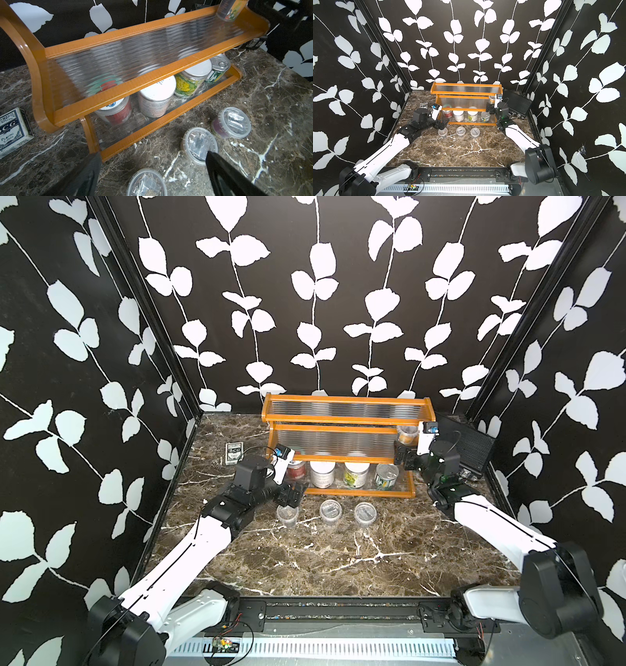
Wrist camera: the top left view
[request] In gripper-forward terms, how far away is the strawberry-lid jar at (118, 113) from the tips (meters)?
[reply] approx. 0.125 meters
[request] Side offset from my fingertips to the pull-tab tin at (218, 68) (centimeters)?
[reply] right 18.8 centimeters
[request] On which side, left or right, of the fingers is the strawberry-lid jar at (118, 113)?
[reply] left
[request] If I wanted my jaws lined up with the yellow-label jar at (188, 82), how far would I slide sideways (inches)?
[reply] right 3.4 inches
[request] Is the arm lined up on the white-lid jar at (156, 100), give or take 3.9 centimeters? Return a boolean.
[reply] true
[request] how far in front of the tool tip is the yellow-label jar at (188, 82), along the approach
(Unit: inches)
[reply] approx. 7.5 inches
